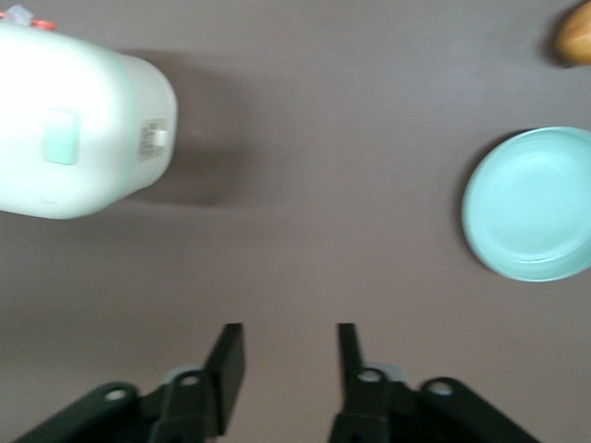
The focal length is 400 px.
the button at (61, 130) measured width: 0.026 m
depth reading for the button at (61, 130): 0.322 m
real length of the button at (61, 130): 0.043 m
